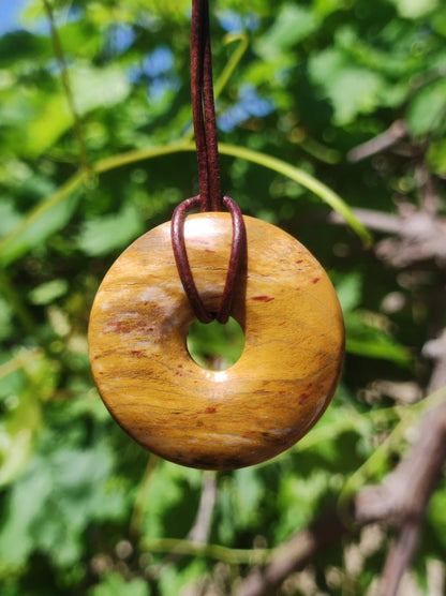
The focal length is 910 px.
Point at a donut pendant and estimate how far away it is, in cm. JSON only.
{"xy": [231, 393], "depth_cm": 14.3}
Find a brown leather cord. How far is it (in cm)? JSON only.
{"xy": [187, 267], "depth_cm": 14.3}
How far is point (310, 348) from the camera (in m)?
0.144
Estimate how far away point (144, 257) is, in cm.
14.6
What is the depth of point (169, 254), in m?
0.145
